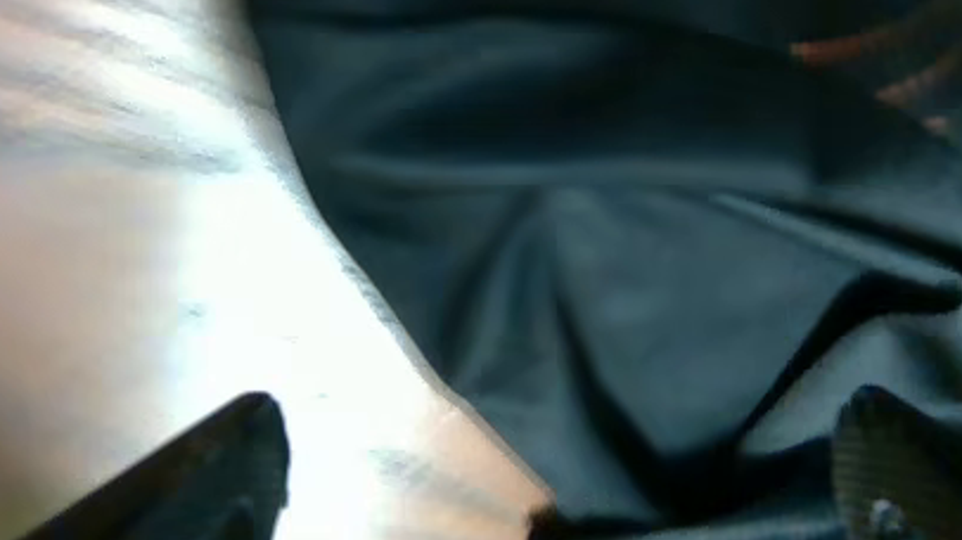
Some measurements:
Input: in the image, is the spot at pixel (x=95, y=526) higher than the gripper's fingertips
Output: no
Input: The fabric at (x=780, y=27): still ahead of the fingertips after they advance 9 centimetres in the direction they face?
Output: no
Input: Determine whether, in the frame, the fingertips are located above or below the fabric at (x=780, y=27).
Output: below
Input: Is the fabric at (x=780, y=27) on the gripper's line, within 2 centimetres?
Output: no
